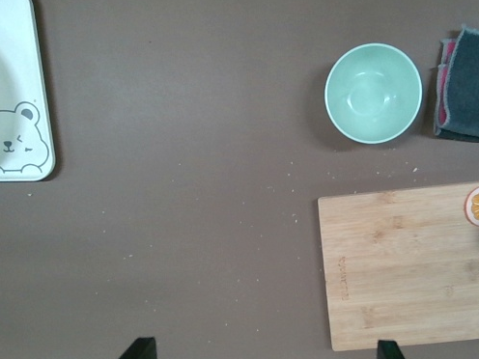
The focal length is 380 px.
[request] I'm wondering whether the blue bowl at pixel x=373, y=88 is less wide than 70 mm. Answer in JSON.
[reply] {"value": false}
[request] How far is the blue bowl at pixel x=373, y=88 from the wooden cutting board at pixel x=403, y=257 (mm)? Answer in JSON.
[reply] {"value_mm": 240}
